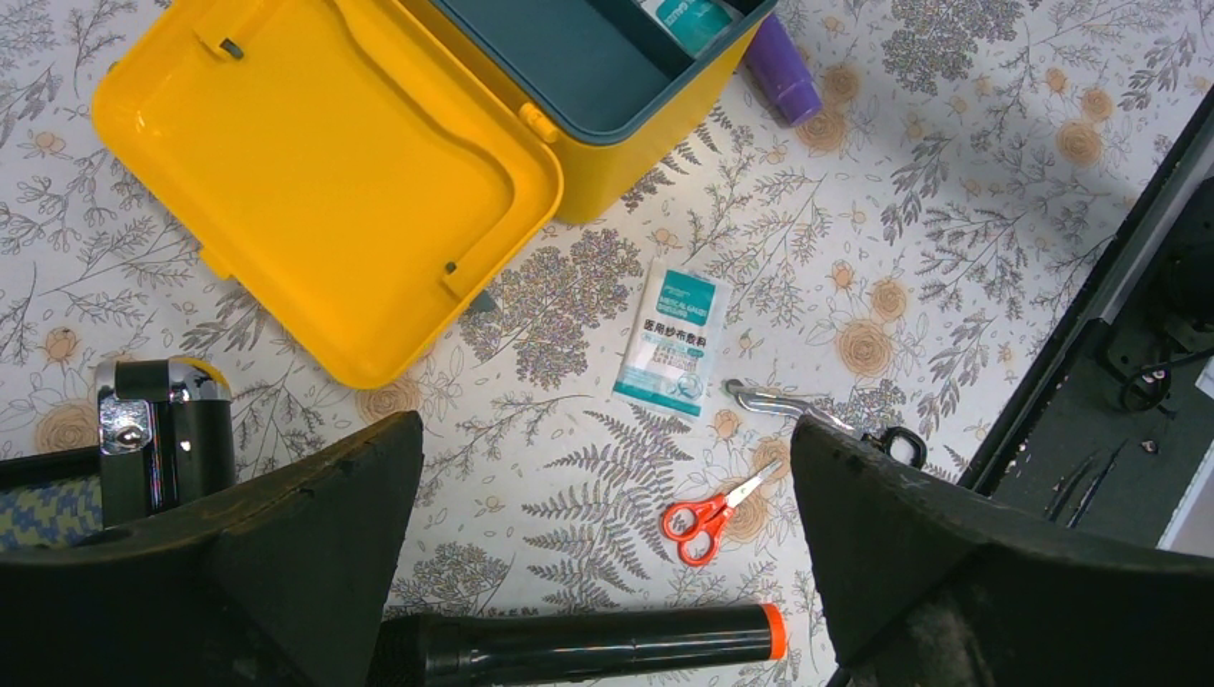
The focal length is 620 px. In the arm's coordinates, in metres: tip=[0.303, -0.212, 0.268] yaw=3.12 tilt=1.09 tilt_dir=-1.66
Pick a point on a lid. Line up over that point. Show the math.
Lid: at (360, 185)
Spot straight below the gripper: (557, 463)
Error right in the image ~ -0.111 m
Error up in the image ~ 0.142 m
Image right, in the arm's axes = (cos(yaw), sin(yaw)) = (cos(3.12), sin(3.12)) = (-1.000, 0.022)
Image up, in the arm's axes = (-sin(yaw), cos(yaw)) = (-0.022, -1.000)
Move = error right * image right + error up * image up = -0.111 * (-1.000, 0.022) + 0.142 * (-0.022, -1.000) = (0.108, -0.144) m
New position = tip + move = (0.303, -0.212) + (0.108, -0.144) = (0.411, -0.356) m
Length of the move = sqrt(0.108**2 + (-0.144)**2) = 0.180 m
Lined up to begin with (within 0.02 m)? 0.180 >= 0.02, so no
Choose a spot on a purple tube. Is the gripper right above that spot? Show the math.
Purple tube: at (773, 56)
Spot straight below the gripper: (557, 463)
Error right in the image ~ 0.146 m
Error up in the image ~ 0.284 m
Image right, in the arm's axes = (cos(yaw), sin(yaw)) = (cos(3.12), sin(3.12)) = (-1.000, 0.022)
Image up, in the arm's axes = (-sin(yaw), cos(yaw)) = (-0.022, -1.000)
Move = error right * image right + error up * image up = 0.146 * (-1.000, 0.022) + 0.284 * (-0.022, -1.000) = (-0.152, -0.281) m
New position = tip + move = (0.303, -0.212) + (-0.152, -0.281) = (0.151, -0.493) m
Length of the move = sqrt((-0.152)**2 + (-0.281)**2) = 0.319 m
Lined up (within 0.02 m)? 0.319 >= 0.02, so no
